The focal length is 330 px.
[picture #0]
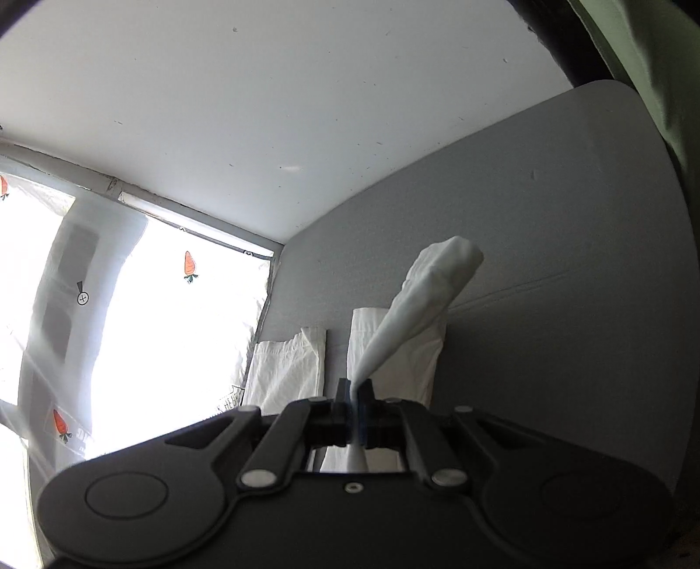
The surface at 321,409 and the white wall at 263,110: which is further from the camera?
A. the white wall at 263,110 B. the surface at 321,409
A
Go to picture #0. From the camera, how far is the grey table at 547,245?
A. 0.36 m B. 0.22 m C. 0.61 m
B
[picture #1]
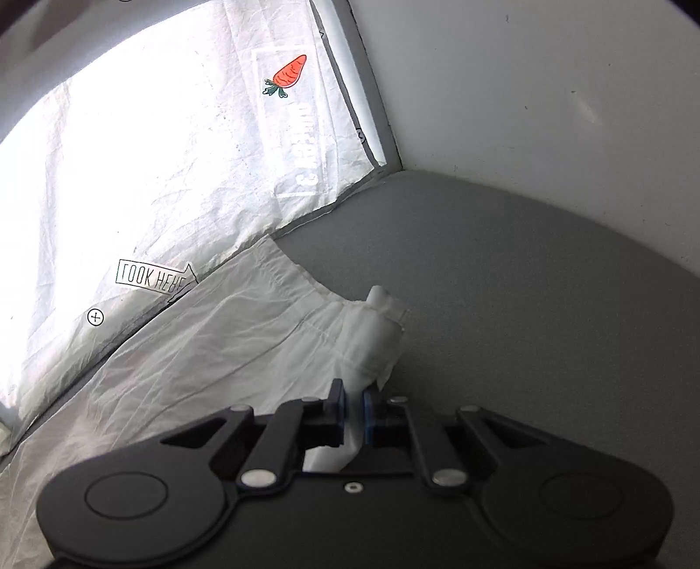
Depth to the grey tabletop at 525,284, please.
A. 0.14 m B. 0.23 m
B
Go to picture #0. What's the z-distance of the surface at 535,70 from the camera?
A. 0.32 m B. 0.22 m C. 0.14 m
B
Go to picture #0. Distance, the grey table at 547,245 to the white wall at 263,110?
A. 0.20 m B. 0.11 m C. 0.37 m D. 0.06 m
C
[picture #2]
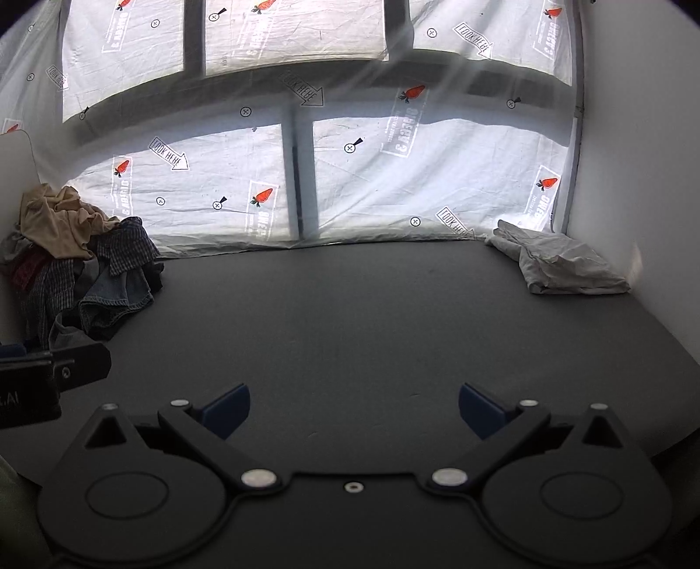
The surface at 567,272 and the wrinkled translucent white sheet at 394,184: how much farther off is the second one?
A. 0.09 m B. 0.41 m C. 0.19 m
C
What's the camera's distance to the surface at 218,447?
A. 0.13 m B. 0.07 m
B
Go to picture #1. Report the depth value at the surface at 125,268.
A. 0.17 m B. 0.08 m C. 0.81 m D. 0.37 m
D
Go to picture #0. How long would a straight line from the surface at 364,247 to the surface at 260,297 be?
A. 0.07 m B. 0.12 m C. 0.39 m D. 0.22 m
C
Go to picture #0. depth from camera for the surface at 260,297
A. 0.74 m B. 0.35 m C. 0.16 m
A
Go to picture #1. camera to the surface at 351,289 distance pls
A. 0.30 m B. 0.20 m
A
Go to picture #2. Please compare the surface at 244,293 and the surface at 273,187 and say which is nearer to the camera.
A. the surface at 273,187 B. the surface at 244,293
B
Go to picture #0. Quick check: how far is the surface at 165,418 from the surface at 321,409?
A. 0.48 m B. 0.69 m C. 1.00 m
B
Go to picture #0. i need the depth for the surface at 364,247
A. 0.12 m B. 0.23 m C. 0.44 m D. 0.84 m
C
